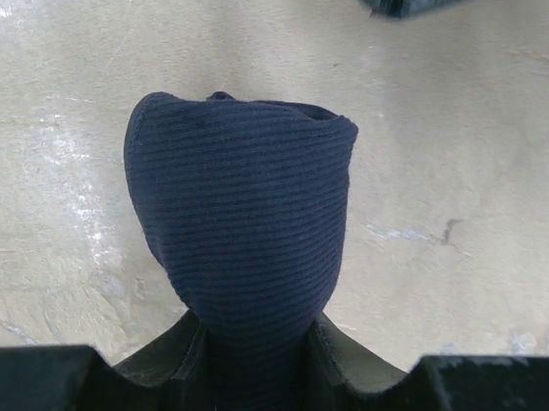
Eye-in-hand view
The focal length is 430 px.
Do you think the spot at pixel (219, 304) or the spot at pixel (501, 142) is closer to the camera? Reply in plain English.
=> The spot at pixel (219, 304), I think.
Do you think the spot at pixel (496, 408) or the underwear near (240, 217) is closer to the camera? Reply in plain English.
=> The spot at pixel (496, 408), I think.
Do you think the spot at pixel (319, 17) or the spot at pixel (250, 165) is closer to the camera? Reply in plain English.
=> The spot at pixel (250, 165), I think.
